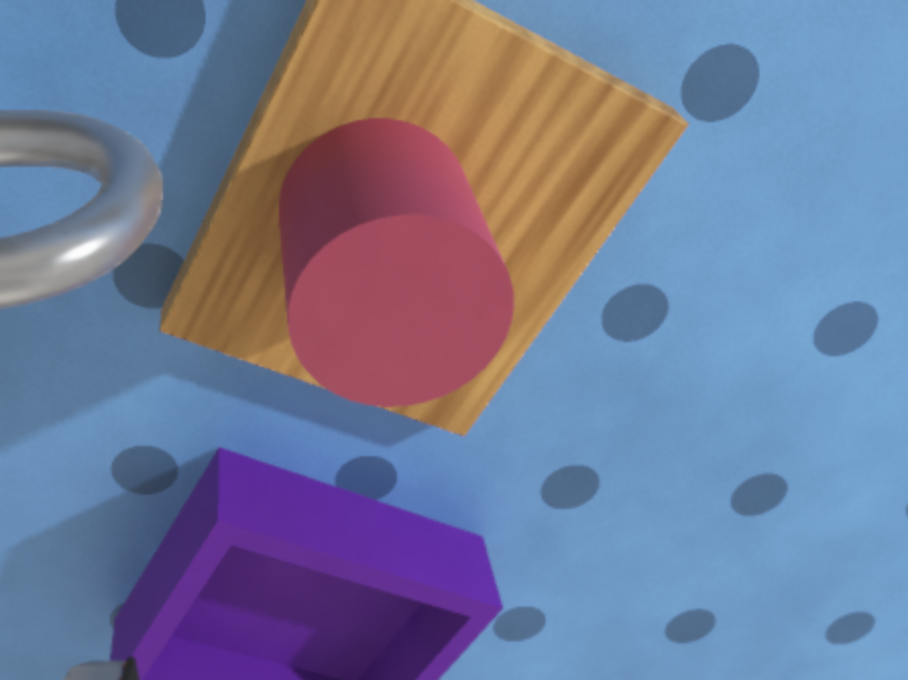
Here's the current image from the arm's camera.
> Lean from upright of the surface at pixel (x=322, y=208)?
0°
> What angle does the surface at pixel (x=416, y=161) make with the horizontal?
90°
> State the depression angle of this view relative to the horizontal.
54°
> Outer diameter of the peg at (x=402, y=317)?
4.0 cm
